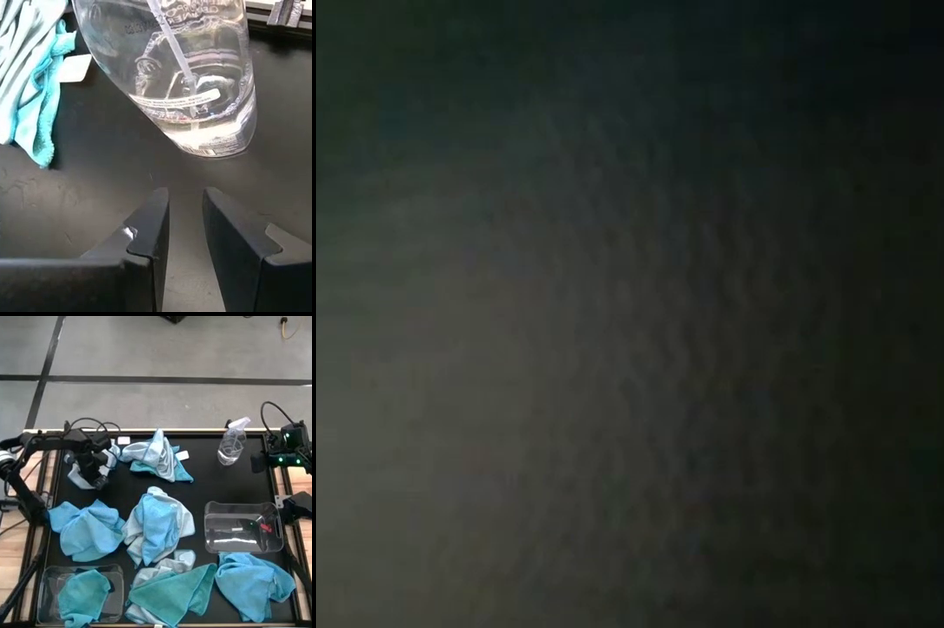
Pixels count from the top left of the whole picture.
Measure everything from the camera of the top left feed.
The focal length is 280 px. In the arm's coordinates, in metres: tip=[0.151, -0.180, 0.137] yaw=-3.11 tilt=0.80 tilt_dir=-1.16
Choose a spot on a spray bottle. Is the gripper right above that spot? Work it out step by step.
Spray bottle: at (184, 78)
Spot straight below the gripper: (240, 235)
Offset right in the image ≈ -0.003 m
Offset up in the image ≈ 0.064 m
Image right, in the arm's axes = (cos(yaw), sin(yaw)) = (cos(-3.11), sin(-3.11)) = (-1.000, -0.032)
Image up, in the arm's axes = (-sin(yaw), cos(yaw)) = (0.032, -1.000)
Move = offset right × image right + offset up × image up = -0.003 × (-1.000, -0.032) + 0.064 × (0.032, -1.000) = (0.005, -0.064) m
New position = tip + move = (0.151, -0.180) + (0.005, -0.064) = (0.156, -0.244) m
Distance to move = √(0.005² + (-0.064)²) = 0.064 m
Lined up (within 0.02 m)? 0.064 ≥ 0.02, so no
